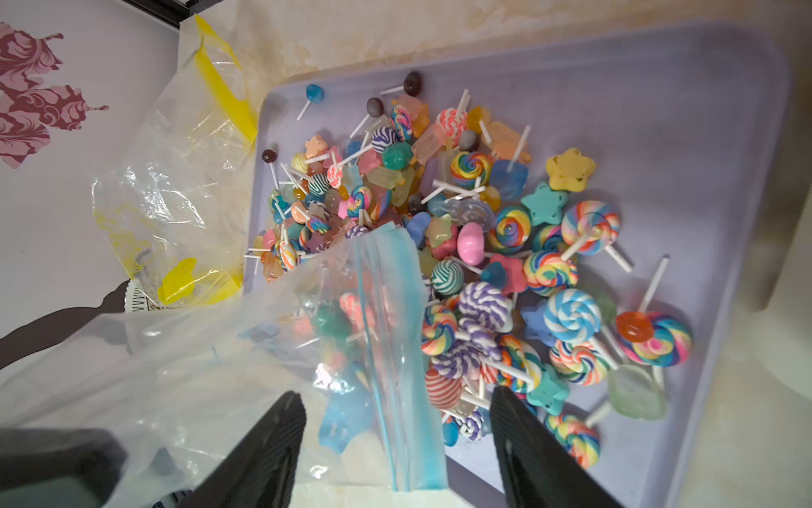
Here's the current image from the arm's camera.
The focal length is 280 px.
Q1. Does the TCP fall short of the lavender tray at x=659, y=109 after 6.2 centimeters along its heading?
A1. Yes.

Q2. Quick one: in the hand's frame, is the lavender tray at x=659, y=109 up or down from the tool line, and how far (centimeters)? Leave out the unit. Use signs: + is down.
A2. -8.1

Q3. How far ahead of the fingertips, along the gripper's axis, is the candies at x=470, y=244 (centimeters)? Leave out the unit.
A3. 8.5

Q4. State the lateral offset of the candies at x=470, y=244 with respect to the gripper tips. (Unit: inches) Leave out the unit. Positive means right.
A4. +1.6

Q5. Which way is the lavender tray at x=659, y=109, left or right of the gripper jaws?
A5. right

